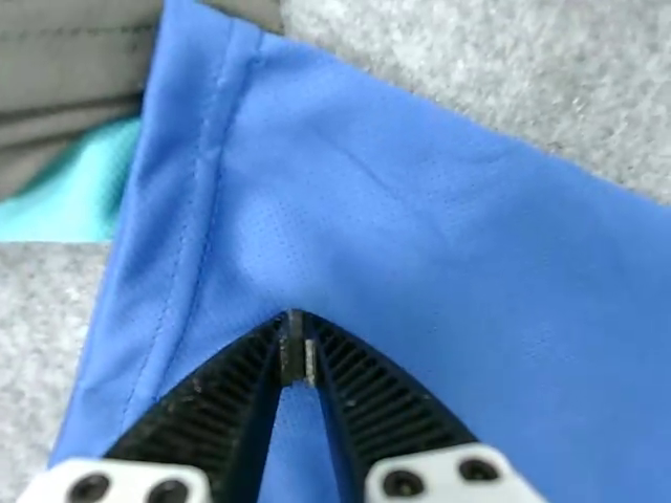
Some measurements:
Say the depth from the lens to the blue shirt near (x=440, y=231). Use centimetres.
Roughly 12.1 centimetres.

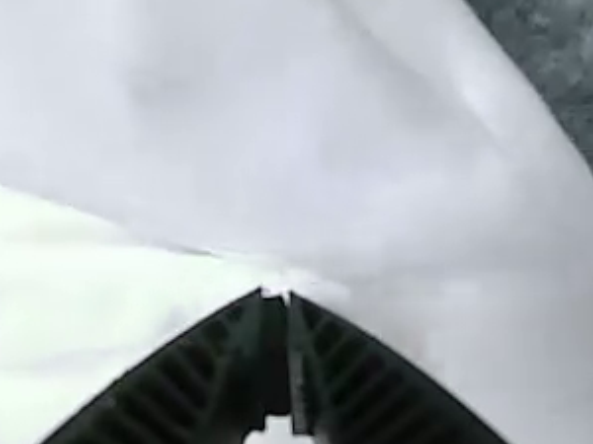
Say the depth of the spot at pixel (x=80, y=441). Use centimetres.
Roughly 10.2 centimetres.

